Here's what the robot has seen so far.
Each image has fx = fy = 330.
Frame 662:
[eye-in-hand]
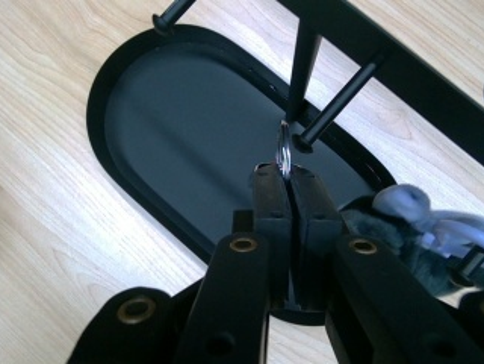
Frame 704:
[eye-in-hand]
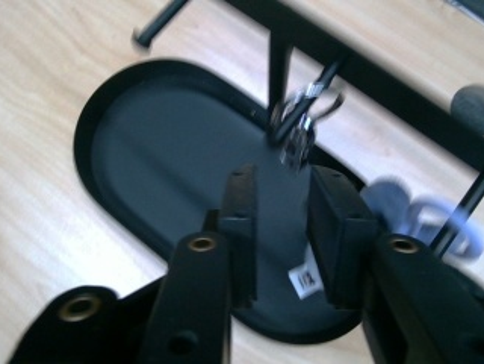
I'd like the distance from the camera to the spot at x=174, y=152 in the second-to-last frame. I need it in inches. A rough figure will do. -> It's about 12 in away.
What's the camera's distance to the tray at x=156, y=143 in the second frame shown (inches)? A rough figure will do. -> About 12 in from the camera.
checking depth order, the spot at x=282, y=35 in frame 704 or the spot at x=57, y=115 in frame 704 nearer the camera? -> It's the spot at x=282, y=35 in frame 704.
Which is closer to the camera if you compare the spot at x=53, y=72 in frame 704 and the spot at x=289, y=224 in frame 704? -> The spot at x=289, y=224 in frame 704.
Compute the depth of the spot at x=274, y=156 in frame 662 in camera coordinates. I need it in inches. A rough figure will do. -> Looks like 11 in.
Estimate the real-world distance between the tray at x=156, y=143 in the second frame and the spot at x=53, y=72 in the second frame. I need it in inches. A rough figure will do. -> 5 in
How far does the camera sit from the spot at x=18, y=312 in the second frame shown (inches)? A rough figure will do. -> Depth: 11 in.
